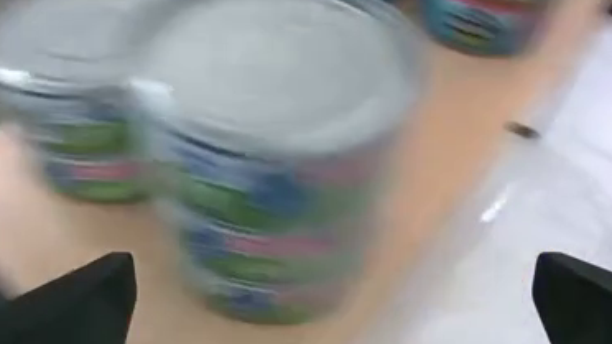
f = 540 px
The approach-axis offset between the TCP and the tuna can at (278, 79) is 5 cm.
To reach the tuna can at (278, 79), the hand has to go left.
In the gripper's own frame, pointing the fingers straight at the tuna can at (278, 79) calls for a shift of 1 cm to the left and 3 cm up.
